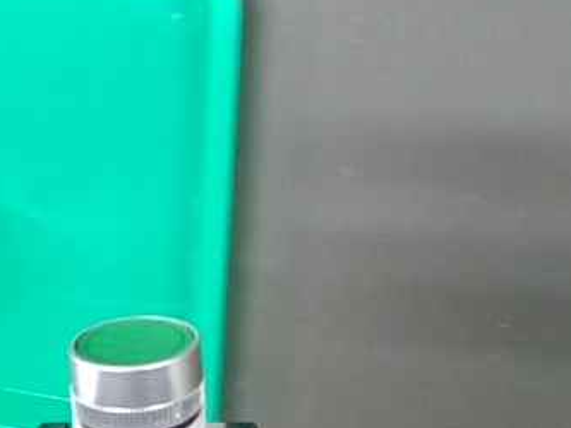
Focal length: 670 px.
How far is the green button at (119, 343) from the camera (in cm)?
13.6
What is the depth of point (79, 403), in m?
0.131
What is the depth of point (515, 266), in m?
0.379
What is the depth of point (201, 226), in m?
0.387
